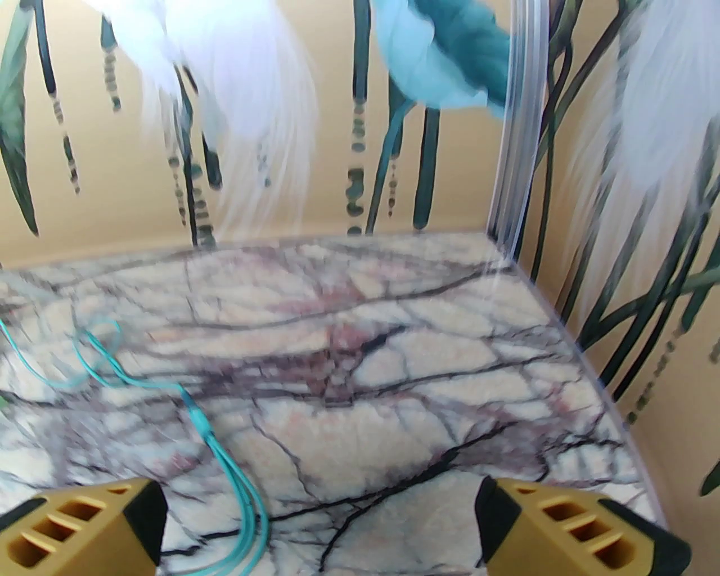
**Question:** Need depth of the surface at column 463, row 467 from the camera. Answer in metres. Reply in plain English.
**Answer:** The z-distance from the camera to the surface at column 463, row 467 is 0.211 m.

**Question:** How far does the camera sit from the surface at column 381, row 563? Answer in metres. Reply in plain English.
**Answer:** Measured from the camera, the surface at column 381, row 563 is 0.164 m away.

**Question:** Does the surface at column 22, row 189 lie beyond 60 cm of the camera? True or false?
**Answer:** false

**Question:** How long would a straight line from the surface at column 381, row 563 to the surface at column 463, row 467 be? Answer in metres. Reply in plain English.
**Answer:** The surface at column 381, row 563 and the surface at column 463, row 467 sit about 0.084 m from each other.

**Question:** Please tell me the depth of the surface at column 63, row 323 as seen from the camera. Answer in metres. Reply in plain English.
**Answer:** The surface at column 63, row 323 is at a depth of 0.324 m.

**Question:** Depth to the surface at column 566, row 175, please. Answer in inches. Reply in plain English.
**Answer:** In this image, the depth of the surface at column 566, row 175 is roughly 13.6 in.

